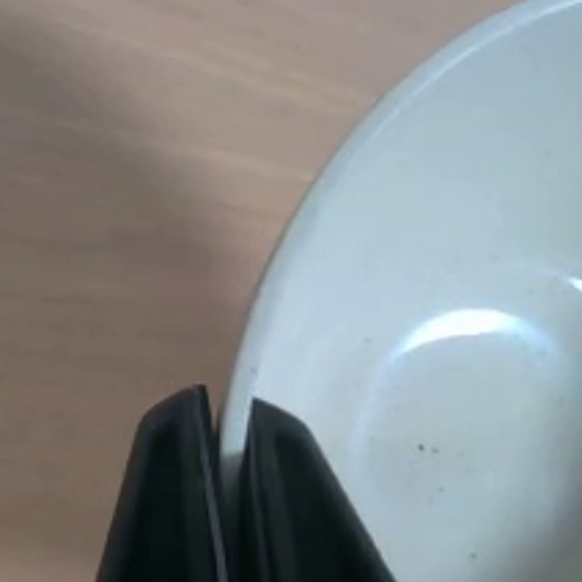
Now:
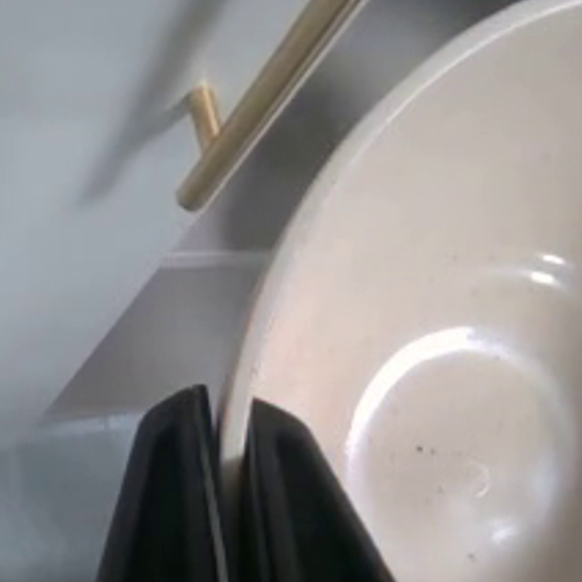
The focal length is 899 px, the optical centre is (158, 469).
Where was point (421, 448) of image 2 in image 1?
moved
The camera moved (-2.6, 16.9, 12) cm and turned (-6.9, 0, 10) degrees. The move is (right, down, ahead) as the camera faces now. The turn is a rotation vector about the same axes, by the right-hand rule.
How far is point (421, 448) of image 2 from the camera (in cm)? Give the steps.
In image 1: it moved, so can't triangulate
Depth ≈ 17.9 cm
